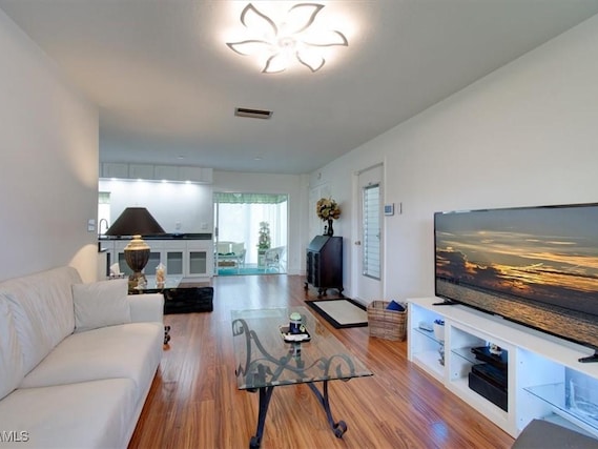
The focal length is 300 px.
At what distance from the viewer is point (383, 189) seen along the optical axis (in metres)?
3.99

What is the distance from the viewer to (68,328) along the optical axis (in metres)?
1.98

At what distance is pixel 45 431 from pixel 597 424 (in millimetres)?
2454

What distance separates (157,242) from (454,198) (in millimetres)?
5382

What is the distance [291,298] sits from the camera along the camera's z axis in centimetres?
494

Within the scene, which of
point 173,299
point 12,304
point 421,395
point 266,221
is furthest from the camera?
point 266,221

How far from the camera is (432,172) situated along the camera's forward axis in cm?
304

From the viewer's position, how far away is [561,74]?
1.90 metres

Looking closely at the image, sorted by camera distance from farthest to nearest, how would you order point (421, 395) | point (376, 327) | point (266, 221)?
point (266, 221)
point (376, 327)
point (421, 395)

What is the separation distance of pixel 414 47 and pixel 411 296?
2.41m

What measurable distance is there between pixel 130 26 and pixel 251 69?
2.71 feet

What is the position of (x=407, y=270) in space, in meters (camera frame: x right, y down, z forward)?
(1.22, 0.52, 3.41)

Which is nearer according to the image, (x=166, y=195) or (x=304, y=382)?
(x=304, y=382)

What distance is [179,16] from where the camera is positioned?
5.54 ft

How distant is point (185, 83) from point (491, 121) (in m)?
2.51

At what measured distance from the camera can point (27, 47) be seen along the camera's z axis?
191 cm

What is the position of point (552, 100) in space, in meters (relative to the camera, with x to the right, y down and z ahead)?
(1.62, -0.80, 1.95)

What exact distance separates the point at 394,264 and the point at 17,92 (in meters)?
3.69

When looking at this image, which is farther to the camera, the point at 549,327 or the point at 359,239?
the point at 359,239

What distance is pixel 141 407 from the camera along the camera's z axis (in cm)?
177

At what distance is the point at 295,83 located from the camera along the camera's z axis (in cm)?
252

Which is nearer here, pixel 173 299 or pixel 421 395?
pixel 421 395

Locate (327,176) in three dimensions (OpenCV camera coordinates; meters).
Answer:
(0.56, -0.96, 5.94)
